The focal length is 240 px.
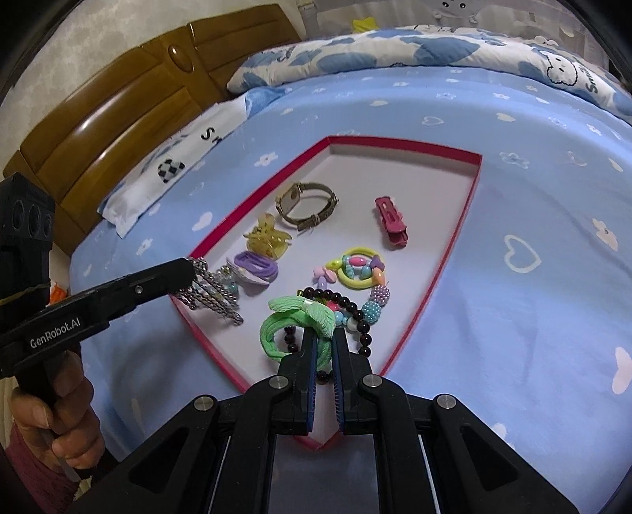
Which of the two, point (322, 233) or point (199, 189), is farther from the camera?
point (199, 189)

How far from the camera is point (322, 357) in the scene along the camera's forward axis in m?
0.12

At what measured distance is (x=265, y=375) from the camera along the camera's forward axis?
15.6 centimetres

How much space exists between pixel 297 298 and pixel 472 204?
0.595ft

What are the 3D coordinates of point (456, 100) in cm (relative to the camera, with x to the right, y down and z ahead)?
(26.1, -32.8, 32.6)

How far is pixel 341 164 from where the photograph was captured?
0.29 meters

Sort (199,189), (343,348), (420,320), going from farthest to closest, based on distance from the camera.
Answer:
(199,189) > (420,320) > (343,348)

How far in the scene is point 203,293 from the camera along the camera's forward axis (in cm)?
16.3

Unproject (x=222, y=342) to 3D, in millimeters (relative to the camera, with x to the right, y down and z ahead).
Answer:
(-81, 59, 182)

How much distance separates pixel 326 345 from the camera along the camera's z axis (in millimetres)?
123

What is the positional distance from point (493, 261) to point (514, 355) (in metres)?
0.07

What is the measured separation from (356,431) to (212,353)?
0.12 m

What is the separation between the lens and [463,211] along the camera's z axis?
161mm

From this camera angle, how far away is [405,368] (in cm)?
13.2

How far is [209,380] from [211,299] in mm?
64

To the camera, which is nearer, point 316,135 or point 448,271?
point 448,271

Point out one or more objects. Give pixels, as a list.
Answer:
- green hair tie (302, 322)

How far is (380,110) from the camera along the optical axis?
14.43 inches
